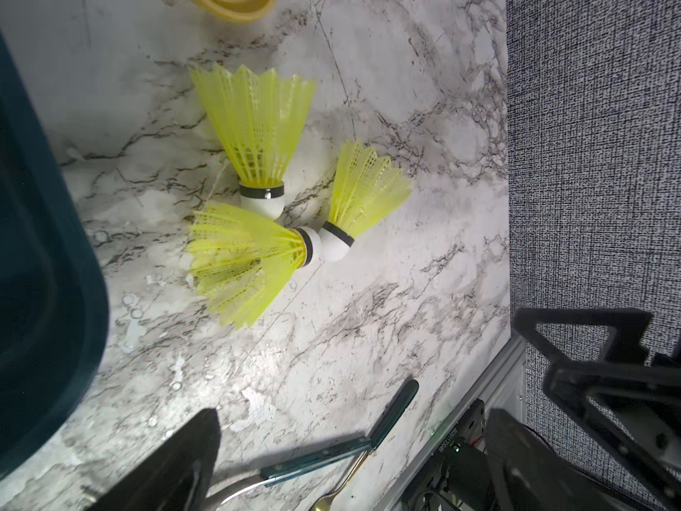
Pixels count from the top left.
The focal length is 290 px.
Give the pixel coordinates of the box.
(x=19, y=222)

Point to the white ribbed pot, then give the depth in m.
No white ribbed pot visible.

